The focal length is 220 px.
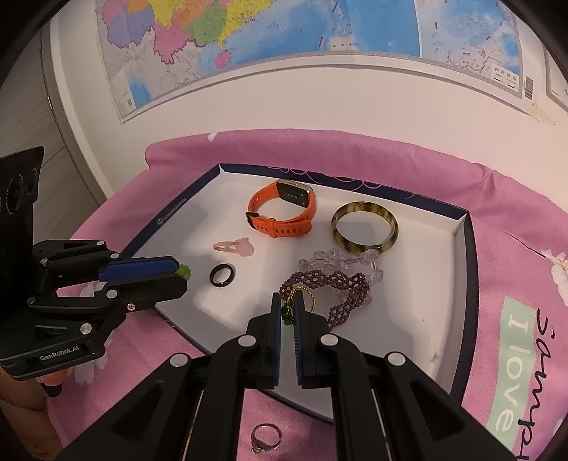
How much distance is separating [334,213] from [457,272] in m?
0.123

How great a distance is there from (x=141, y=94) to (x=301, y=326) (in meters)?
0.606

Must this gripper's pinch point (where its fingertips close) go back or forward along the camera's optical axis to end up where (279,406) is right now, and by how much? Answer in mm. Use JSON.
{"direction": "back", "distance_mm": 23}

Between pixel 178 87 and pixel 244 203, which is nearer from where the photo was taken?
pixel 244 203

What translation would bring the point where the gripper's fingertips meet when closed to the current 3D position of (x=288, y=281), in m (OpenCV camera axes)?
(0.001, -0.011, 0.021)

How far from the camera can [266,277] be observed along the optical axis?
0.172 m

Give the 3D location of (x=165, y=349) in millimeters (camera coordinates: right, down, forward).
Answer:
(-96, 84, 141)

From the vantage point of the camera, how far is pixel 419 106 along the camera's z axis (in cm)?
17.7

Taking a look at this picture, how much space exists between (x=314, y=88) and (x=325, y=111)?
1.43 inches

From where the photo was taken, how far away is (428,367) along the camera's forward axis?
0.102 metres

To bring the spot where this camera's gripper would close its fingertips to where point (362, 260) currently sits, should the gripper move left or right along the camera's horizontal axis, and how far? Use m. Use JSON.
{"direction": "right", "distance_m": 0.053}

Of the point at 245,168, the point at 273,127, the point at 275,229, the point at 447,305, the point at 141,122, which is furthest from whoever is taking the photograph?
the point at 141,122

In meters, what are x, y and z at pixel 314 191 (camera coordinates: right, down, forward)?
(0.031, -0.056, 0.221)

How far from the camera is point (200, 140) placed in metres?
0.360

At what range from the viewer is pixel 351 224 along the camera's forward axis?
19.4 cm

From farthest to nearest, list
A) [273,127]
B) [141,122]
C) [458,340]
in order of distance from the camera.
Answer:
[141,122]
[273,127]
[458,340]

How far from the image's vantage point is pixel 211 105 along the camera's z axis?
1.026 feet

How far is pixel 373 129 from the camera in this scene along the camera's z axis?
0.756 ft

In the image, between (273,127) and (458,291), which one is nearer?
(458,291)

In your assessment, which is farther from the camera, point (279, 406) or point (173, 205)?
point (173, 205)

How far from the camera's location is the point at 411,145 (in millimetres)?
212

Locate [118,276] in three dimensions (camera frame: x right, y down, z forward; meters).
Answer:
(-0.112, 0.021, 0.114)

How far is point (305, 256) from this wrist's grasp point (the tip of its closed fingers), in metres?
0.058

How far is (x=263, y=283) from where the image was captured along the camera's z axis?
0.169m

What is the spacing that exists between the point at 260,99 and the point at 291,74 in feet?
0.220

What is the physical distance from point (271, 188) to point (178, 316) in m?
0.156
